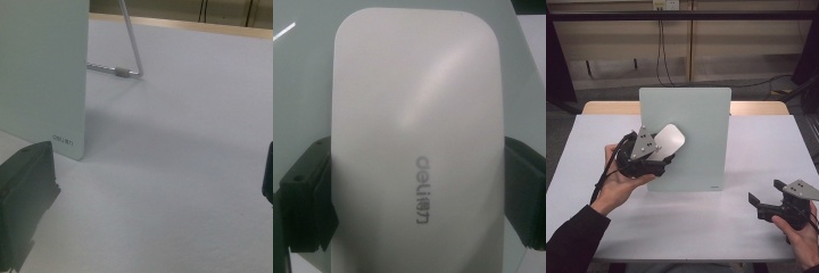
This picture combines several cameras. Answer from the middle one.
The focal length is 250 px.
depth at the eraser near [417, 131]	3.3 inches
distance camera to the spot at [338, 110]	3.2 inches
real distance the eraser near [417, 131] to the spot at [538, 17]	18.9 inches
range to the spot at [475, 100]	3.4 inches
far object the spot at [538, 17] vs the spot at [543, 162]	The spot at [538, 17]
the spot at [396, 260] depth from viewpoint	3.2 inches
